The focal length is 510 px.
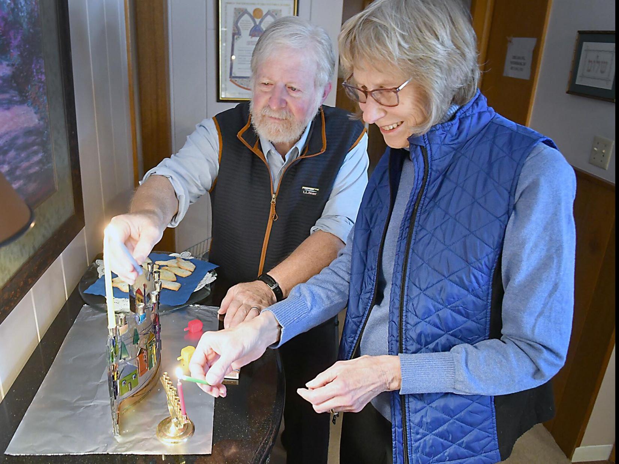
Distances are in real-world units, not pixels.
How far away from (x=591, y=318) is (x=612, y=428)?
1.67 ft

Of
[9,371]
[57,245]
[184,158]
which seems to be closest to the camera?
[9,371]

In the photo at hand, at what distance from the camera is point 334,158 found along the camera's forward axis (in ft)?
5.45

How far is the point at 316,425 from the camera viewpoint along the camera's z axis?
1.61 metres

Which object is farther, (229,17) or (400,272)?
(229,17)

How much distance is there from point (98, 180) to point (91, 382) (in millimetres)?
790

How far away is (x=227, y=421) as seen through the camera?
3.32 ft

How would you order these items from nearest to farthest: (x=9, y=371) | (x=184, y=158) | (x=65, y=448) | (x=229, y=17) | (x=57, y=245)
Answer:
(x=65, y=448), (x=9, y=371), (x=57, y=245), (x=184, y=158), (x=229, y=17)

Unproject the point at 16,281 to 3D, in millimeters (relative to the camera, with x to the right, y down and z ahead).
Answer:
(-602, 102, 1043)

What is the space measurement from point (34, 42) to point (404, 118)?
829 millimetres

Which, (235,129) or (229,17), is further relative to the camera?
(229,17)

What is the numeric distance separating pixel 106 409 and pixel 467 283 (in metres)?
0.75

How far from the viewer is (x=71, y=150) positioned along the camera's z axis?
4.50 ft

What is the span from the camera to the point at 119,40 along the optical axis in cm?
193

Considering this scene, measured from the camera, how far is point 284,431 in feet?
5.35

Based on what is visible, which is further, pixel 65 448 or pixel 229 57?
pixel 229 57

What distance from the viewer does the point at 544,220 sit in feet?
2.80

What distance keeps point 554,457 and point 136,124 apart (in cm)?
240

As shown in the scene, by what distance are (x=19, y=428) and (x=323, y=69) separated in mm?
1256

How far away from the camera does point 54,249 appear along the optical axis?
1254mm

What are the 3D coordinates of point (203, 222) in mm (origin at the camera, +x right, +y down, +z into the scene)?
(-602, -53, 2877)

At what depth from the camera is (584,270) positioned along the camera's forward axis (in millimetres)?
2160

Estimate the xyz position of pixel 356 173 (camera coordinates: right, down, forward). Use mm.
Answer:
(158, -194, 1691)
